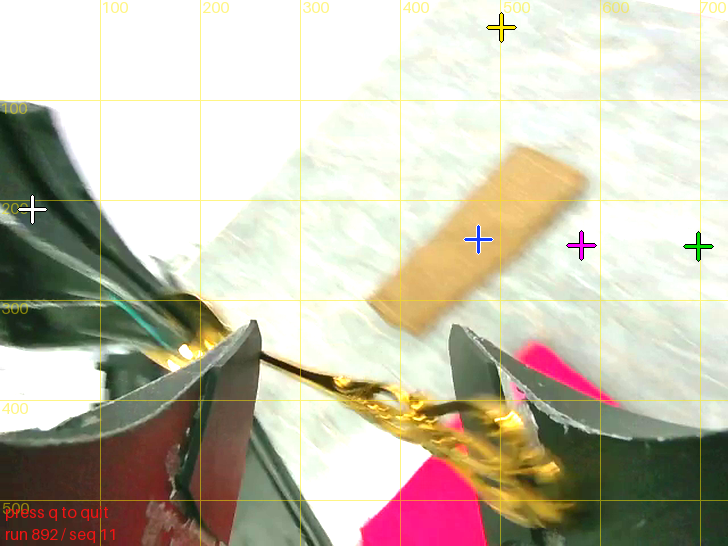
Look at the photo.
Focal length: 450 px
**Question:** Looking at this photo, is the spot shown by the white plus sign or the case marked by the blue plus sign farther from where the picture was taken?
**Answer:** the case marked by the blue plus sign

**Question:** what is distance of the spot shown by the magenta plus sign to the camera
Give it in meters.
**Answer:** 0.450 meters

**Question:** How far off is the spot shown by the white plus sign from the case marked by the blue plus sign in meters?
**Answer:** 0.412 meters

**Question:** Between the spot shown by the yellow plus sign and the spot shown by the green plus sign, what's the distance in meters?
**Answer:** 0.385 meters

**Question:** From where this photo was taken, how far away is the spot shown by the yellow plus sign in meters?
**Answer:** 0.600 meters

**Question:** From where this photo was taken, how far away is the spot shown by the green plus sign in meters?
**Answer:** 0.405 meters

